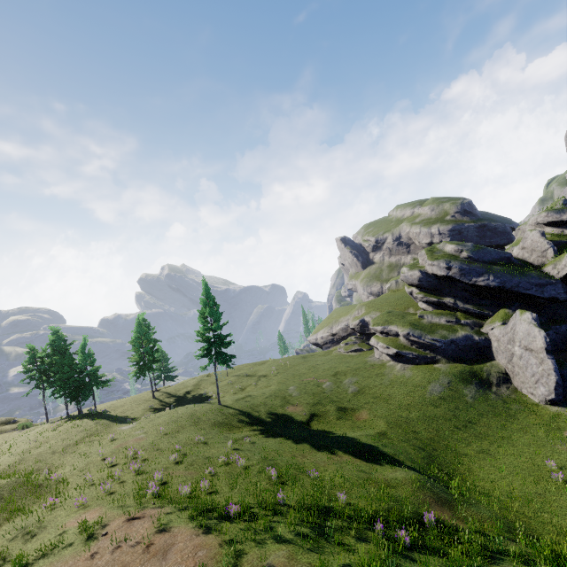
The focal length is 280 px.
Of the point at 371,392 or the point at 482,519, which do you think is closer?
the point at 482,519

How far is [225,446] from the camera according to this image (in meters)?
23.5

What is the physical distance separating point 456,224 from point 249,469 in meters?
60.0

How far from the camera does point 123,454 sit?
23.7 m

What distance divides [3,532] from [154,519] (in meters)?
9.82

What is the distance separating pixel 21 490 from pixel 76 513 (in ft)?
23.2

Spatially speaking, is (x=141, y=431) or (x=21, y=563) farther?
(x=141, y=431)

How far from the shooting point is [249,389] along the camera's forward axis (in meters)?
41.5

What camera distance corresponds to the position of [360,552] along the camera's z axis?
11000 millimetres

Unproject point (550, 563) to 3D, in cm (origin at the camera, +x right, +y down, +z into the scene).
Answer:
(1112, 1168, 1180)

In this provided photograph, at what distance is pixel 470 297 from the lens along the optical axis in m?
39.2

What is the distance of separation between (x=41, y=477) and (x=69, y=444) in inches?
199

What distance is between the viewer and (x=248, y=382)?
44.7 metres

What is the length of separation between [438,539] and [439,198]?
72.3 meters

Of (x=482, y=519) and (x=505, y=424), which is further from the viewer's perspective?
(x=505, y=424)

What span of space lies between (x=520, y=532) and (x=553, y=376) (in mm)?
17603

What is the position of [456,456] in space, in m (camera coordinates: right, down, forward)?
(14.46, 14.46, 23.67)

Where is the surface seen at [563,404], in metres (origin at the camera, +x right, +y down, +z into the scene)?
(26.05, 11.27, 26.42)

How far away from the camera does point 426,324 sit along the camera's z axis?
3916 centimetres

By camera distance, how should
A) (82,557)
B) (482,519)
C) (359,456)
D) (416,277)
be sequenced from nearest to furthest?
1. (82,557)
2. (482,519)
3. (359,456)
4. (416,277)

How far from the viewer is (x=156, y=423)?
2967 cm

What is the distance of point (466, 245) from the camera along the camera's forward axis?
39812 mm

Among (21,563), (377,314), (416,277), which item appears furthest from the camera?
(377,314)
